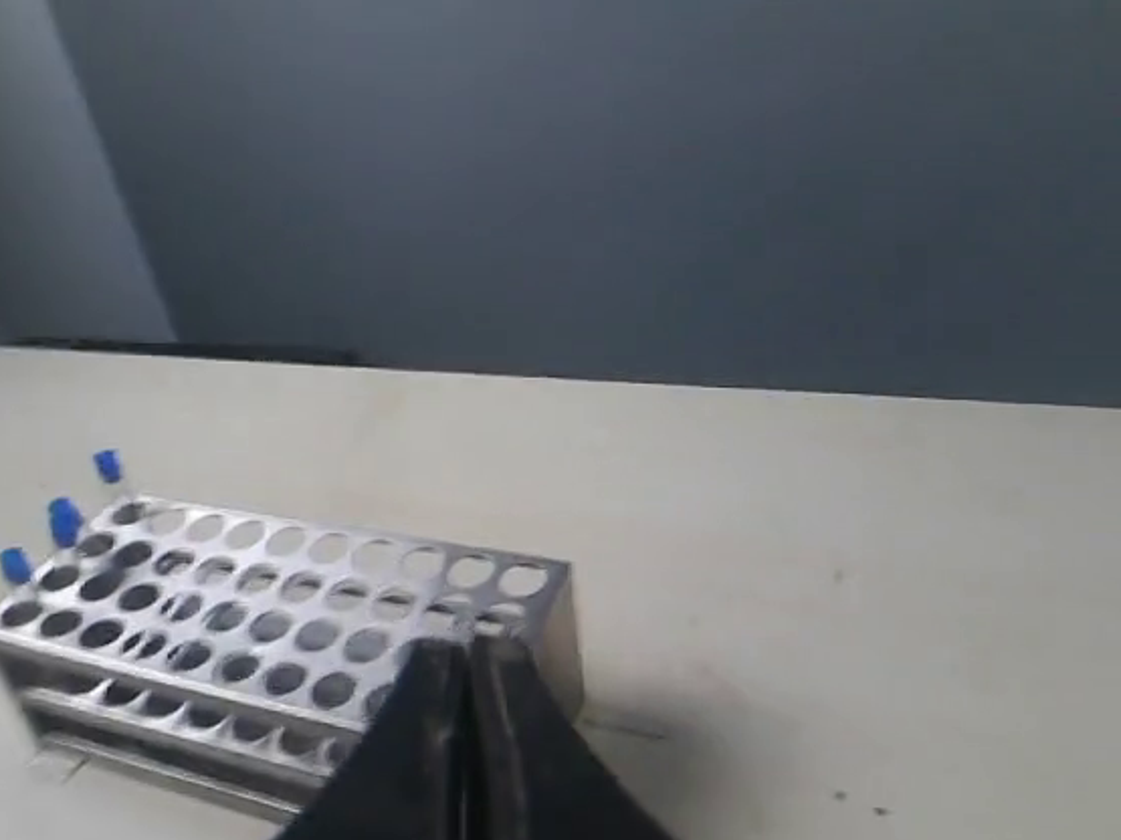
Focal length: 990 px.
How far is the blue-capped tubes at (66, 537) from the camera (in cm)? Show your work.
Physical size ≈ 3.1 cm
Edge pixels: (66, 499), (66, 560)
Apparent size = 560 - 499 = 61 px
Depth = focal length · physical size / apparent size = 990 · 3.1 / 61 = 50.3 cm
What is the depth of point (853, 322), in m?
0.97
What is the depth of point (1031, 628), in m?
0.48
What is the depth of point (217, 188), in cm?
118.3
